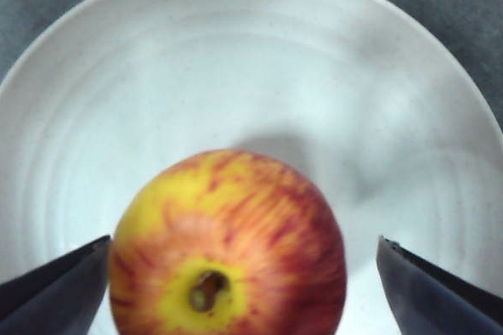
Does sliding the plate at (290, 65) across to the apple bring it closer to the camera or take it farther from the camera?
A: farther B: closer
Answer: B
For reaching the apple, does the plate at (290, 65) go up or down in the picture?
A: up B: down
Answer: B
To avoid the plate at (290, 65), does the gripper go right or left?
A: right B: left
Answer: B
